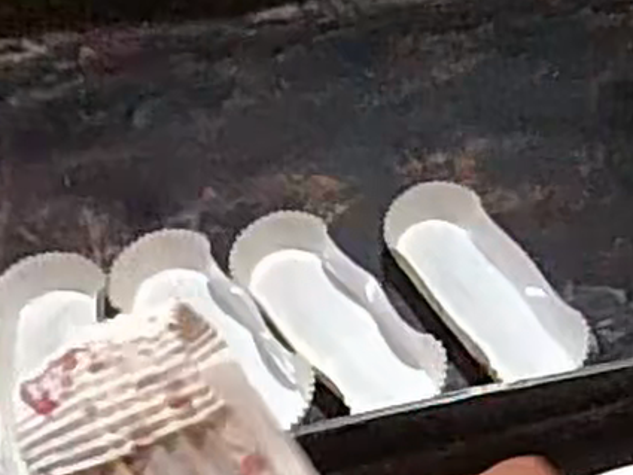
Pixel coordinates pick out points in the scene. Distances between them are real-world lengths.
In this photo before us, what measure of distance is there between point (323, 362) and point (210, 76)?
9.63 inches

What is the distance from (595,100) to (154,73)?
31.3cm

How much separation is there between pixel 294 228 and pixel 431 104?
0.16 meters

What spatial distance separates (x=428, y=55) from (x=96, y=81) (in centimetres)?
23.2

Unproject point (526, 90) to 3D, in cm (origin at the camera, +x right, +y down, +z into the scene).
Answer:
(15.4, -10.8, 75.9)

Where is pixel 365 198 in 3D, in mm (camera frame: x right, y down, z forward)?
(33, -24, 676)

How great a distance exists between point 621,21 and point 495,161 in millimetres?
183

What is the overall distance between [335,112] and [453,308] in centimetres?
18.5

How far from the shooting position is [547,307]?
1.989ft

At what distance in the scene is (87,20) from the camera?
0.80 metres

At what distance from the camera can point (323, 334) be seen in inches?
24.85

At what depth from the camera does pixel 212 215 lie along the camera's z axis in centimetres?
68.9

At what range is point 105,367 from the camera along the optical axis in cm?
34.3

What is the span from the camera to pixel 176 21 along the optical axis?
2.626 feet

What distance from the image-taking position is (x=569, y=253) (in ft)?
2.15

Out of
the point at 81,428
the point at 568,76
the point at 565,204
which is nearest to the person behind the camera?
the point at 81,428

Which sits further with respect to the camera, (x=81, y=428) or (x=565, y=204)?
(x=565, y=204)

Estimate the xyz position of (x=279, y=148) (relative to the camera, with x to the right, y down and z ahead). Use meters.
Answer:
(-0.022, -0.059, 0.723)

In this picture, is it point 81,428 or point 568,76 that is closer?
point 81,428

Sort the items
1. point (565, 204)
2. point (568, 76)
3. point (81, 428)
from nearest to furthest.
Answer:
point (81, 428) < point (565, 204) < point (568, 76)

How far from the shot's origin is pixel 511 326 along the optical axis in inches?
23.99

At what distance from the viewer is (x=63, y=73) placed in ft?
2.55
